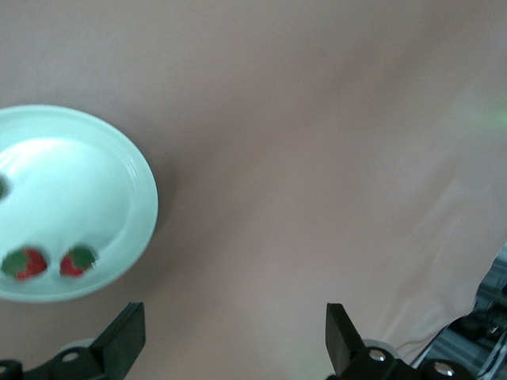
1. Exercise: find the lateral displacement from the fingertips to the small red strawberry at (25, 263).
Left by 0.219m
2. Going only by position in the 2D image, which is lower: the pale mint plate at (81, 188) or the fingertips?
The fingertips
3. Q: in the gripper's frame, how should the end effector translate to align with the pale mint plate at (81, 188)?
Left by 0.180m, up by 0.053m
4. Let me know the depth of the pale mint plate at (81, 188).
0.333m
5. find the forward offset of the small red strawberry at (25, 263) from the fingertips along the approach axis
0.136m
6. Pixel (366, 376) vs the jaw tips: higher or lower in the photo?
Lower
